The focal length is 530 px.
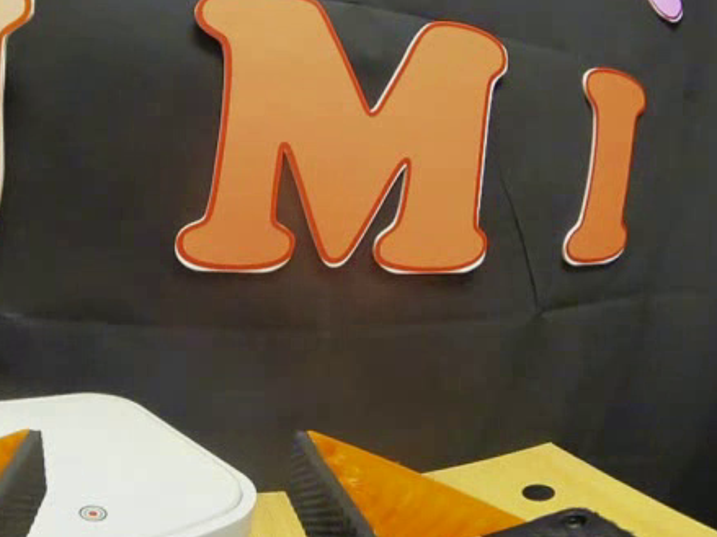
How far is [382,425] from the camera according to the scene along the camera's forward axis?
711mm

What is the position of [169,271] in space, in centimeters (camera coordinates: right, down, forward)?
(-18.8, 0.5, 49.9)

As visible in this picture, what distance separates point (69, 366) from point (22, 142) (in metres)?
0.281

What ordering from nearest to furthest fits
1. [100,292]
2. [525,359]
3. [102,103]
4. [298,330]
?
[102,103] → [100,292] → [298,330] → [525,359]

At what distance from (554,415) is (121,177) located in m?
0.829

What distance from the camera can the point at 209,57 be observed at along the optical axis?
1.463ft

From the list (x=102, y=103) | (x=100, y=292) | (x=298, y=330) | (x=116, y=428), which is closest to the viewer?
(x=116, y=428)

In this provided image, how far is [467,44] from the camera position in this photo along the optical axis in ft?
1.848

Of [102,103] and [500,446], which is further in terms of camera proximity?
[500,446]

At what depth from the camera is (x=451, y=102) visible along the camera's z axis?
56.3 centimetres

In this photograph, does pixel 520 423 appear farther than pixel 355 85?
Yes

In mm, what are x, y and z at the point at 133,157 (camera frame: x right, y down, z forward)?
(-206, -117, 443)

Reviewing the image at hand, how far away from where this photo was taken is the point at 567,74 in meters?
0.646

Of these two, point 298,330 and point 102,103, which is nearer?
point 102,103

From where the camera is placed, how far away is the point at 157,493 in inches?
10.51

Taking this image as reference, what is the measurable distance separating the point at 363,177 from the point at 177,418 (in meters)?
0.378

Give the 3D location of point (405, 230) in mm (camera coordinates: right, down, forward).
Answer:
(54, -46, 587)

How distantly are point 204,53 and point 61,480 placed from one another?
428mm

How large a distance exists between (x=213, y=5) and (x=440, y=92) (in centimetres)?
26.6

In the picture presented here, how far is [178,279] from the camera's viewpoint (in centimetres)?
50.7

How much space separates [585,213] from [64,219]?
2.225ft

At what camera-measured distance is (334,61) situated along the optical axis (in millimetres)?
494

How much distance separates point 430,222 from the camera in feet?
1.957
